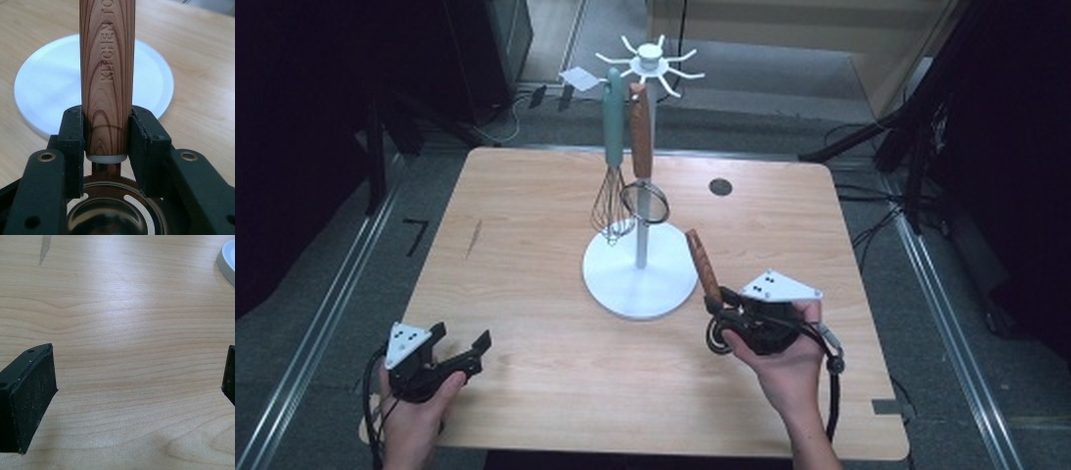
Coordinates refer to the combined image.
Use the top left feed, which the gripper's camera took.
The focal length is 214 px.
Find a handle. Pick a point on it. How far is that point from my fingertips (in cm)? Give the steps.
Where the fingertips would meet: pixel (110, 130), depth ≈ 11.2 cm
Handle: pixel (107, 63), depth ≈ 9.2 cm
Forward = object depth − fingertip depth = 9.2 − 11.2 = -2.0 cm
Right of the fingertips ≈ -0.3 cm
Down from the fingertips ≈ -3.0 cm
Distance = √(forward² + right² + down²) = √((-2.0)² + (-0.3)² + (-3.0)²) = 3.6 cm
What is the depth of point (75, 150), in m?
0.075
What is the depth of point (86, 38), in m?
0.093
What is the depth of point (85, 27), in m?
0.093
